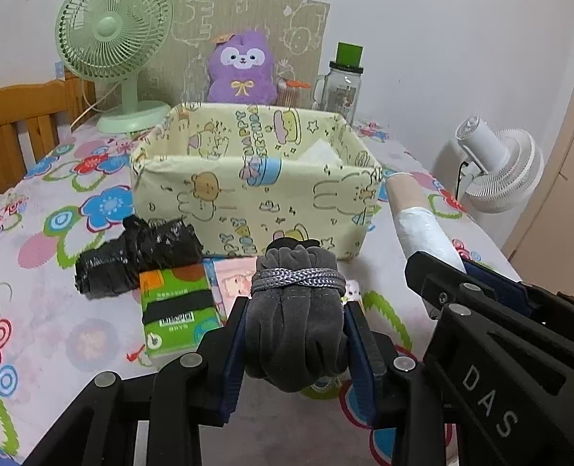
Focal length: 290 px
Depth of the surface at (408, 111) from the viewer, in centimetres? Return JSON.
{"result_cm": 73.5}

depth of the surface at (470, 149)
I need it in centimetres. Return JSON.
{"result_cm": 66.7}

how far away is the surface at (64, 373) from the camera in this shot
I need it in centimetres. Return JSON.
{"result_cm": 14.8}

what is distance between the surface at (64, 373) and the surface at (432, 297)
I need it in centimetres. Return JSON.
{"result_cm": 23.9}

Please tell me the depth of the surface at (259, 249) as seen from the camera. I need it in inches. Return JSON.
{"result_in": 10.0}

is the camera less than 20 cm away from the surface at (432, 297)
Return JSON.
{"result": true}

